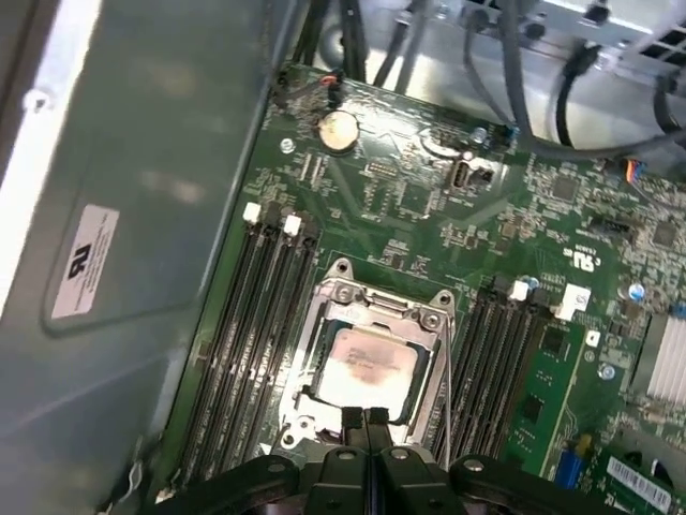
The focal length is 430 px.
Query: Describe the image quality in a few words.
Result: Slightly soft, with some glare
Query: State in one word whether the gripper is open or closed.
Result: Closed
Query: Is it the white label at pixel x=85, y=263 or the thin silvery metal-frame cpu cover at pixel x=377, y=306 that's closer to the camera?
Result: the white label
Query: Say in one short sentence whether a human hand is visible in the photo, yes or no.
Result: No, there is no human hand in view.
